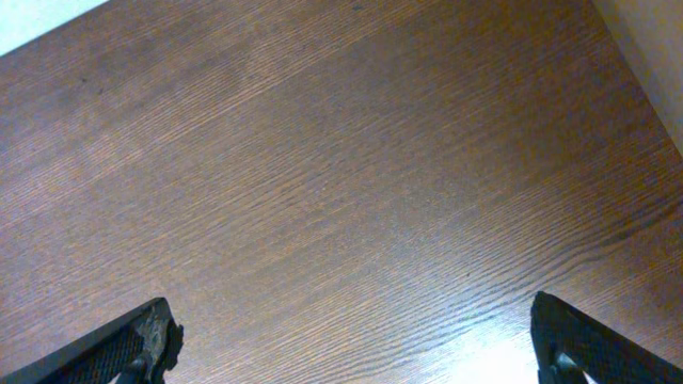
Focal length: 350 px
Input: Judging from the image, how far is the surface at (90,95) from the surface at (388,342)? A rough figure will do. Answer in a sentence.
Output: In the real scene, the surface at (90,95) and the surface at (388,342) are separated by 0.36 metres, point to point.
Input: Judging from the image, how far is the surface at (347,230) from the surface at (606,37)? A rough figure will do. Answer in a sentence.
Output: In the real scene, the surface at (347,230) and the surface at (606,37) are separated by 0.29 metres, point to point.
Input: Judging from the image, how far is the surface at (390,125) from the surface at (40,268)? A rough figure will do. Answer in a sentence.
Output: In the real scene, the surface at (390,125) and the surface at (40,268) are separated by 0.34 metres, point to point.
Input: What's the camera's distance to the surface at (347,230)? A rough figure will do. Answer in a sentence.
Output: Seen from the camera, the surface at (347,230) lies at a depth of 0.31 metres.
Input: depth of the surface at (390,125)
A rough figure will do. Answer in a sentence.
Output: From where the picture was taken, the surface at (390,125) is about 0.31 metres away.
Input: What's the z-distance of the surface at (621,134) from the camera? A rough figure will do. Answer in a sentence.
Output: From where the picture was taken, the surface at (621,134) is about 0.31 metres away.
